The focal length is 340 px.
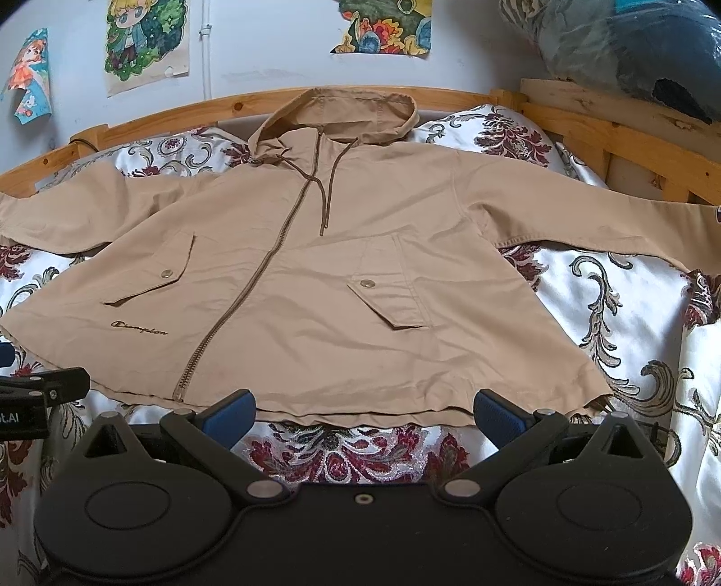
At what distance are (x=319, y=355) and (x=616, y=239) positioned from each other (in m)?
0.360

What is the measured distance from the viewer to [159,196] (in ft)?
1.557

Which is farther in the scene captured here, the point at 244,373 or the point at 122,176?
the point at 122,176

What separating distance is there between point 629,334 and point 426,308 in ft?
0.632

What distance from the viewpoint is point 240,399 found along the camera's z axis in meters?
0.114

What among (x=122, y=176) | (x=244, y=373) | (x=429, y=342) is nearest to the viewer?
(x=244, y=373)

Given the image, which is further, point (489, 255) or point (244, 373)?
point (489, 255)

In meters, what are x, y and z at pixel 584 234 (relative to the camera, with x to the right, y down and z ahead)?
(0.266, -0.093, 0.337)

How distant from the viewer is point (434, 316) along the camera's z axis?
0.965 ft

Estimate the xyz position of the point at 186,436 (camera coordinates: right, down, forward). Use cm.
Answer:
(-4.5, 3.1, 7.2)

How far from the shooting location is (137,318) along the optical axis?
0.295 m

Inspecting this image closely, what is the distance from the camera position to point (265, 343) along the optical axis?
26.1 cm

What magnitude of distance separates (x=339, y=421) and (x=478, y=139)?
543mm

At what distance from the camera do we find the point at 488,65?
2.107 ft

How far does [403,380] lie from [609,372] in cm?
17.6

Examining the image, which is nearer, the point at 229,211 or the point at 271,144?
the point at 229,211

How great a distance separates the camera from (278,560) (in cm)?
3.9

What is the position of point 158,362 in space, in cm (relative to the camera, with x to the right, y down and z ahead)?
(-17.4, 4.3, 24.4)

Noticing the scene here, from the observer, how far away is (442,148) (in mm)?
510

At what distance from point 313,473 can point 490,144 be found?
1.846ft

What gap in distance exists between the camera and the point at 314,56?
620 mm

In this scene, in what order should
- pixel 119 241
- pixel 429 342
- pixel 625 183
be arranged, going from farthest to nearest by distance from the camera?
pixel 625 183 > pixel 119 241 > pixel 429 342

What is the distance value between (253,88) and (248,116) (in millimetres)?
100
